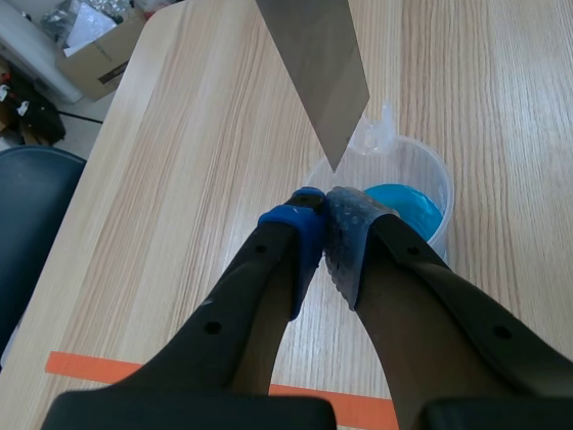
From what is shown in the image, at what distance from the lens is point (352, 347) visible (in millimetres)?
288

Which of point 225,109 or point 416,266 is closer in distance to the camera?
point 416,266

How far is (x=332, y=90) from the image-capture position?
0.156 m

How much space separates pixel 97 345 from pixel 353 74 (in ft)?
1.129

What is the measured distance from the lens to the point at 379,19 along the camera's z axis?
43.4 cm

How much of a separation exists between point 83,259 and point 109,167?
122 mm

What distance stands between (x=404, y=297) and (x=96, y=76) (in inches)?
92.31

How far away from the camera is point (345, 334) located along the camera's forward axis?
29.4 centimetres

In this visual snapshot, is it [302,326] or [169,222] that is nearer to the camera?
[302,326]

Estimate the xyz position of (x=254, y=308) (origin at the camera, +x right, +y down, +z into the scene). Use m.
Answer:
(-0.006, 0.017, 0.072)

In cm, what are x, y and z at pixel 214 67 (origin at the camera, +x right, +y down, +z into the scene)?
(-9.2, -18.9, 51.1)

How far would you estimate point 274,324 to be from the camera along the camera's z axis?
0.089 metres

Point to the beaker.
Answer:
(395, 189)

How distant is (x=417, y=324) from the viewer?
0.081m

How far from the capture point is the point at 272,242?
9.5 cm

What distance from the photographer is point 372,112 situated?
37.9cm

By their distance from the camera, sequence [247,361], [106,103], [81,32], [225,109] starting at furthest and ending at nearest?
[106,103], [81,32], [225,109], [247,361]

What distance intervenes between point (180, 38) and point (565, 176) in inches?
20.02

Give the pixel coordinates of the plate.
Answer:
[309,41]
